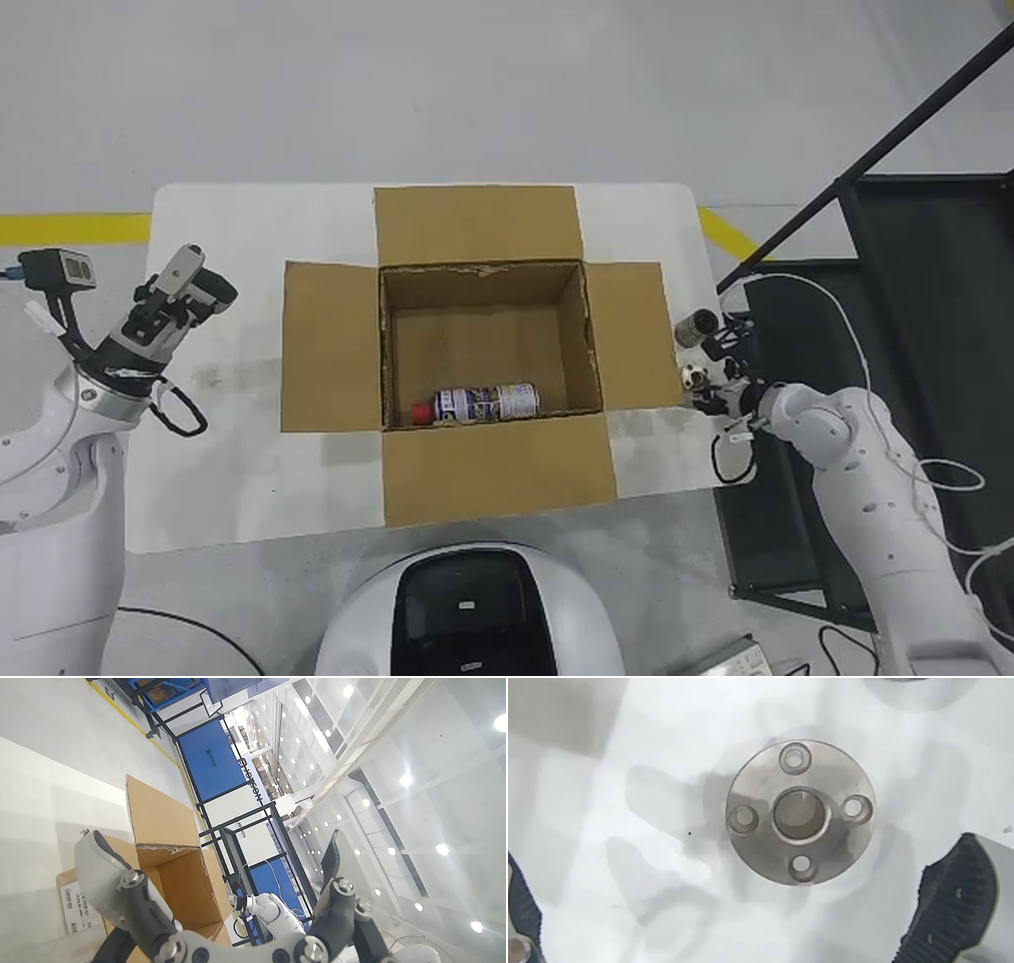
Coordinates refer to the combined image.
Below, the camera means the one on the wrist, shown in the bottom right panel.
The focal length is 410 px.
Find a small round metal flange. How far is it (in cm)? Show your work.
Pixel: (800, 810)
Opposite edges: (726, 813), (874, 813)
Apparent size = 874 - 726 = 148 px
Real size: about 5.6 cm
Depth = focal length * real size / apparent size = 410 * 5.6 / 148 = 15.5 cm
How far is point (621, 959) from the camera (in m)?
0.200
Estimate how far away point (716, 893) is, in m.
0.188
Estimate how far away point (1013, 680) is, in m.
0.154
